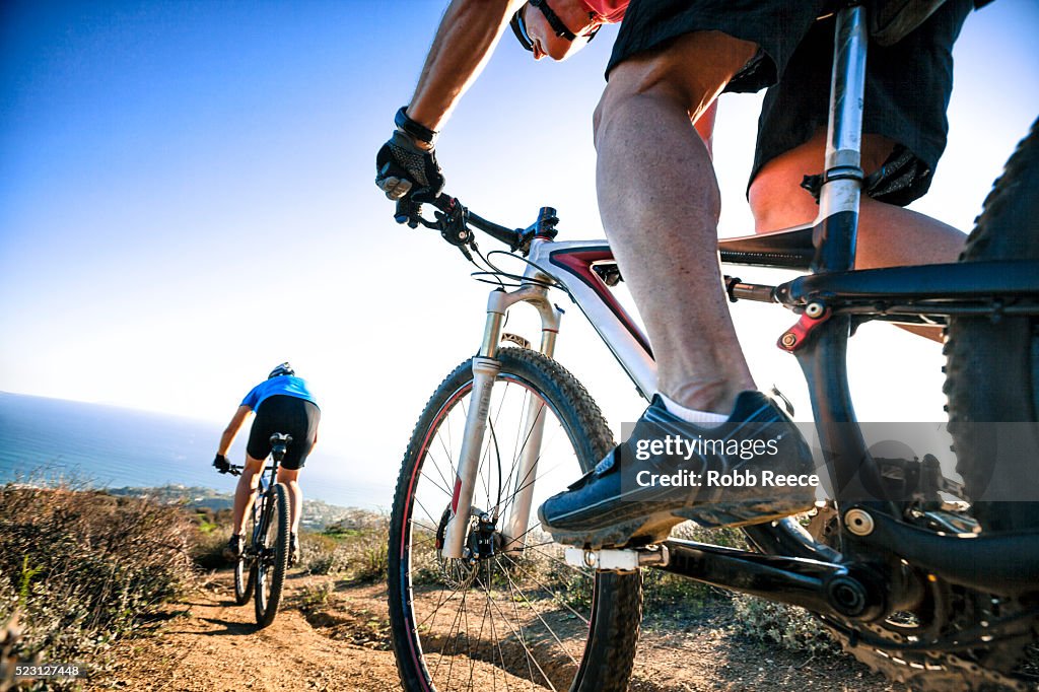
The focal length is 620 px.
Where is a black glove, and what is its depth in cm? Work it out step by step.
Location: (407, 170)
Opposite edges: (383, 145), (435, 197)
Apparent size = √((435 − 383)² + (197 − 145)²) = 74 px
Actual size ≈ 12.1 cm
Depth = focal length × actual size ÷ apparent size = 620 × 12.1 ÷ 74 = 101.4 cm
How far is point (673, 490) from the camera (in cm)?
58.7
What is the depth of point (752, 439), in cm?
56.2
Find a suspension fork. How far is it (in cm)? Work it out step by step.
Location: (479, 422)
Opposite edges: (461, 557), (525, 283)
Apparent size = √((525 − 461)² + (557 − 283)²) = 281 px
Actual size ≈ 48.0 cm
Depth = focal length × actual size ÷ apparent size = 620 × 48.0 ÷ 281 = 105.9 cm
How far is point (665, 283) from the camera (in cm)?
61.2
